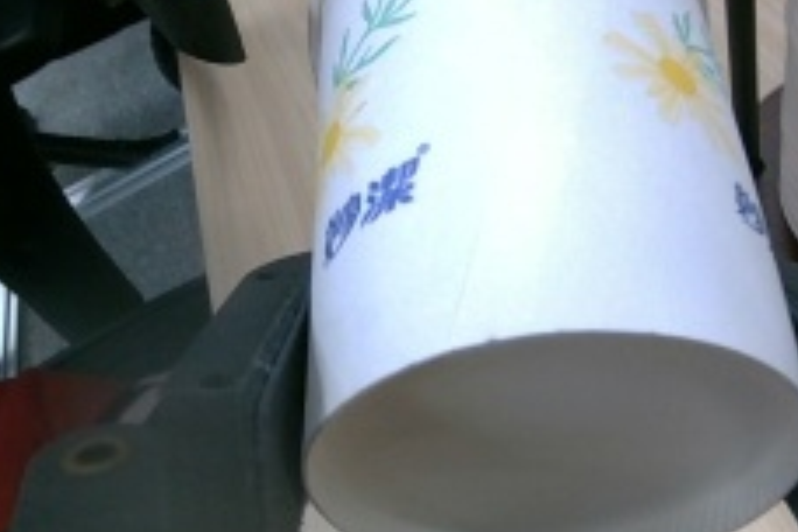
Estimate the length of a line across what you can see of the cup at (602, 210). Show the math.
True span ≈ 4.2 cm
Edges: (316, 210), (757, 210)
Span in the image = 757 - 316 = 441 px
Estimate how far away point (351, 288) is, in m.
0.065
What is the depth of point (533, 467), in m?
0.070
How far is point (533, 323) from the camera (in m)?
0.055
